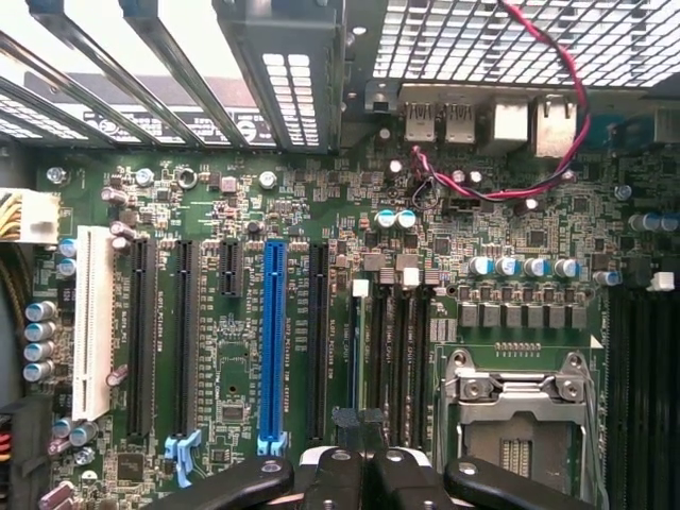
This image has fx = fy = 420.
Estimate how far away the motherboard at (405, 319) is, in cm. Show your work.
Physical size: about 26.9 cm
Edges: (41, 327), (606, 315)
Size in pixels = sqrt((606 - 41)^2 + (327 - 315)^2) = 565 px
Depth = focal length * physical size / size in pixels = 420 * 26.9 / 565 = 20.0 cm
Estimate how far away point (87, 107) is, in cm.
14.8
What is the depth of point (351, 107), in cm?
18.5
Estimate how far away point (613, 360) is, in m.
0.20
